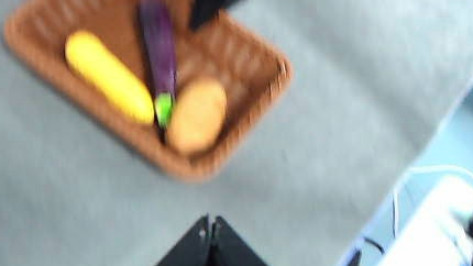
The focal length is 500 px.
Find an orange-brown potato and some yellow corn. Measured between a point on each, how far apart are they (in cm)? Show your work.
Orange-brown potato: pixel (197, 117), depth ≈ 55.8 cm
Yellow corn: pixel (108, 74), depth ≈ 57.7 cm
Offset across the image ≈ 11.5 cm
Depth offset = 57.7 − 55.8 = 1.9 cm
Distance = √(offset across the image² + depth offset²) = √(11.5² + 1.9²) = 11.7 cm
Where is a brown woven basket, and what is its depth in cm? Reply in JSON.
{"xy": [24, 44], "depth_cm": 56.2}
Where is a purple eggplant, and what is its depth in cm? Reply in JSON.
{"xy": [157, 48], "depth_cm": 62.1}
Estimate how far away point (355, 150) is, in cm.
64.0
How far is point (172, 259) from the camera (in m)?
0.103
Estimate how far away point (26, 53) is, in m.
0.558
